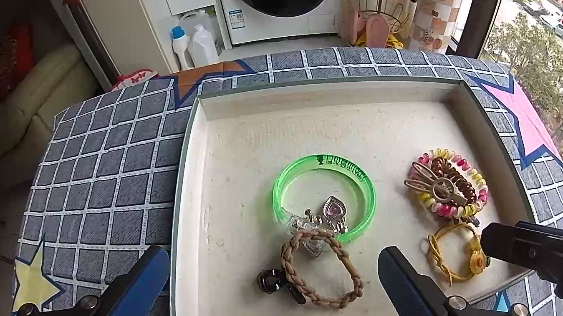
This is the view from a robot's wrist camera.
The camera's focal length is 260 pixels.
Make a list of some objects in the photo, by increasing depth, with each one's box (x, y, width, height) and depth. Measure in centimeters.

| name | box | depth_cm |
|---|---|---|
| yellow hair tie | [427, 223, 63, 63] | 14.4 |
| black hair clip | [256, 269, 50, 36] | 16.1 |
| pink and yellow beaded bracelet | [417, 148, 73, 74] | 18.5 |
| green plastic bracelet | [272, 154, 104, 90] | 20.3 |
| white plastic bottle | [172, 26, 22, 44] | 104.2 |
| white plastic bottle | [189, 24, 30, 44] | 106.5 |

